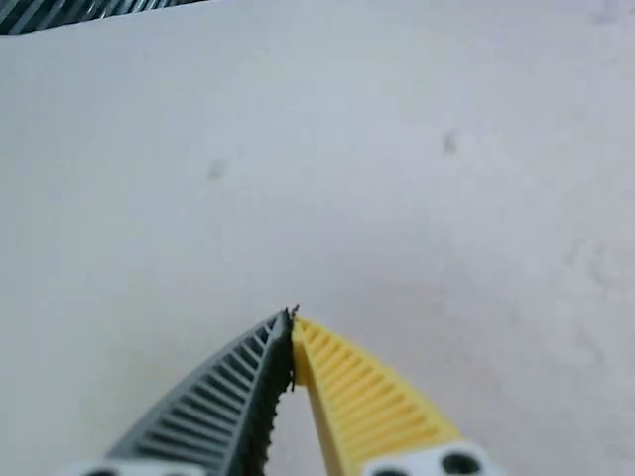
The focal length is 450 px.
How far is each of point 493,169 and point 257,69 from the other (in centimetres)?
19.5

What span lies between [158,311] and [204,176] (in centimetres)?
9.5

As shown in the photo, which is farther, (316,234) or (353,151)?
(353,151)

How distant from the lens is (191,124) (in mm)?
323

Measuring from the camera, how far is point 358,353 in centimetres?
11.0

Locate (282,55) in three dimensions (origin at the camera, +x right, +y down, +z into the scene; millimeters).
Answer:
(-27, -143, 346)

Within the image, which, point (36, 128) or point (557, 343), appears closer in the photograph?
point (557, 343)

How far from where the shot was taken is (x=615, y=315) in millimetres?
190

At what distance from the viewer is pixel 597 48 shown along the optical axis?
0.28m

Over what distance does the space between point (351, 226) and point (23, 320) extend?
0.20 m

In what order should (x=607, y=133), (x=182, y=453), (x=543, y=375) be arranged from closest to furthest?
(x=182, y=453)
(x=543, y=375)
(x=607, y=133)

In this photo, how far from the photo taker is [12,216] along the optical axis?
1.012 feet

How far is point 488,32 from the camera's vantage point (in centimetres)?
30.8

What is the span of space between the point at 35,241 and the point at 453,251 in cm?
26.0

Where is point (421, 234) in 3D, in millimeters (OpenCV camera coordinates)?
(54, -3, 232)

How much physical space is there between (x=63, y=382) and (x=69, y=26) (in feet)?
1.24

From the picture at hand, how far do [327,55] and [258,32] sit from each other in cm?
7.5

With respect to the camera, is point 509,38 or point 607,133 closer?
point 607,133

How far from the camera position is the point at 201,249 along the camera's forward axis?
0.26 m

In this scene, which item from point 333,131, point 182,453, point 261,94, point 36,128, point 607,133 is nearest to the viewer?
point 182,453

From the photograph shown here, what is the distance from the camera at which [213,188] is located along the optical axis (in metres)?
0.28

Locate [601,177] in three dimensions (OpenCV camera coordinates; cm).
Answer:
(14.4, -3.2, 22.7)

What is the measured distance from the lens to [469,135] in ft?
0.86
